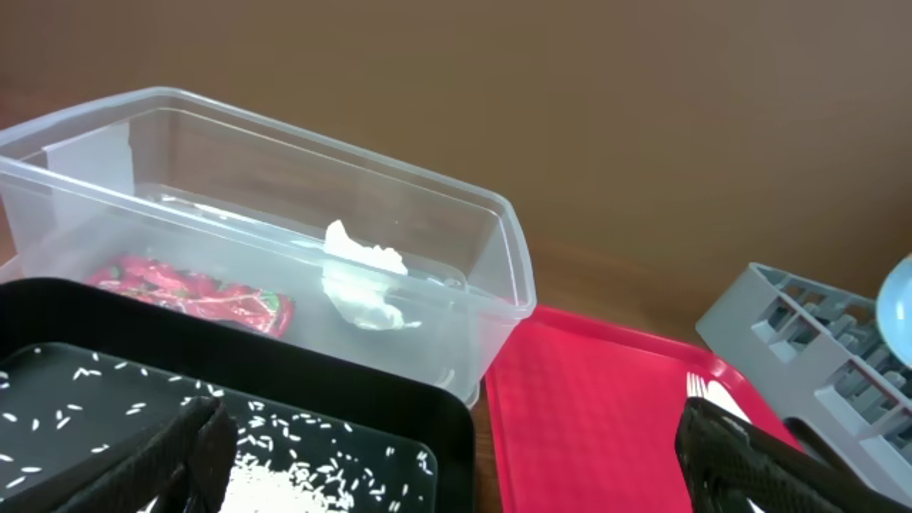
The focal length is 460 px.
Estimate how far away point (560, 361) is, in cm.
42.2
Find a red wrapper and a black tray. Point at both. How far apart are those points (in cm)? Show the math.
Red wrapper: at (185, 291), depth ≈ 31.6 cm
Black tray: at (362, 399), depth ≈ 28.4 cm
Offset in the image plane ≈ 14.4 cm
Depth offset = 31.6 - 28.4 = 3.2 cm
Distance = √(offset in the image plane² + depth offset²) = √(14.4² + 3.2²) = 14.8 cm
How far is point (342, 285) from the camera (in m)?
0.266
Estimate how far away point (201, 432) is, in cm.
8.4
